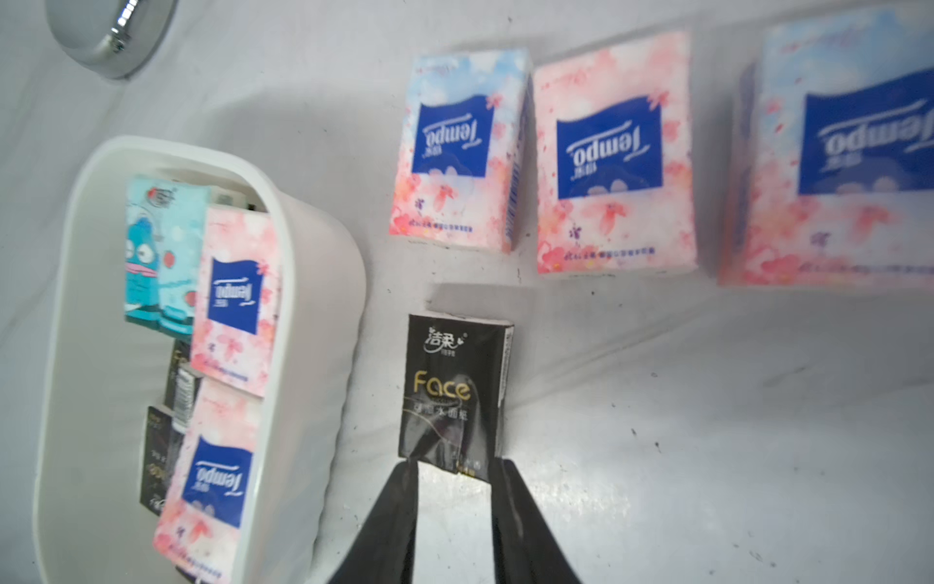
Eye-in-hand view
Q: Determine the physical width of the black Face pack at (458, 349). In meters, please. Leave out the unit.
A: 0.043
